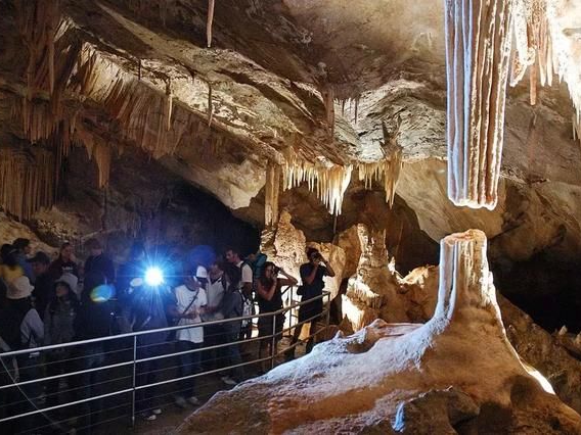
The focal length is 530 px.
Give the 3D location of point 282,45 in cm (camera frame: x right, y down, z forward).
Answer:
(-8, -191, 586)

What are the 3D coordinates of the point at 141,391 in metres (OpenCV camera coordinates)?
(-1.52, 1.78, 5.42)

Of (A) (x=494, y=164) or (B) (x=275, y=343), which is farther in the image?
(B) (x=275, y=343)

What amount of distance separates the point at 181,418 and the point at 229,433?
75.4 inches

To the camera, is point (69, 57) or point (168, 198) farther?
point (168, 198)

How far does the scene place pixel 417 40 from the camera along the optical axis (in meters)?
5.33

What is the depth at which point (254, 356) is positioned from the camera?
285 inches

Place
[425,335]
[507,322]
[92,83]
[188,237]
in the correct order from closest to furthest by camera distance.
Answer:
[425,335]
[92,83]
[507,322]
[188,237]

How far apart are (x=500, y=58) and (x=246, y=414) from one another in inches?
120

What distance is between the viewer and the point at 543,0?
12.3ft

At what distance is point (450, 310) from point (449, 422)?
1.04m

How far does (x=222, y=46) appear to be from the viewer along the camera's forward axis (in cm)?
594

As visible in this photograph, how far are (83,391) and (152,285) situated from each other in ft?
3.72

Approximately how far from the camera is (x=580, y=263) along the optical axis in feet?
34.9

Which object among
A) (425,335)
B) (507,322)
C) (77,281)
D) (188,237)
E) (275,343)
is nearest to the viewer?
(425,335)

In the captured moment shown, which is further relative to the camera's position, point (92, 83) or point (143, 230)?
point (143, 230)

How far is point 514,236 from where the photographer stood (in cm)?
1074

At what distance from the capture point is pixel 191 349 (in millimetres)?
5264

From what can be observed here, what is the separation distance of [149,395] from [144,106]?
4.34 metres

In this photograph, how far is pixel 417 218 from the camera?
12.4m

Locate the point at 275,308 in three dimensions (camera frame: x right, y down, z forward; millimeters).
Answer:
(-174, 1080, 6233)

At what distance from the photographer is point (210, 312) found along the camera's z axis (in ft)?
18.5

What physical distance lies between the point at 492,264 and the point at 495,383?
29.2ft
